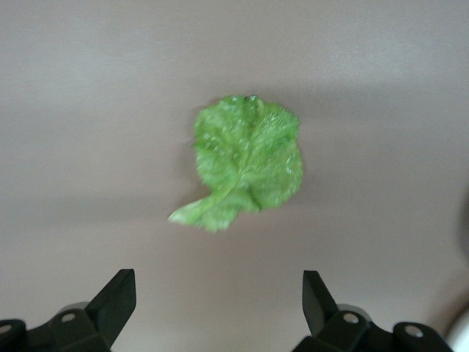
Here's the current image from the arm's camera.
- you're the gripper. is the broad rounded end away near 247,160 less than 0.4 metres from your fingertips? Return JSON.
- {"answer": true}
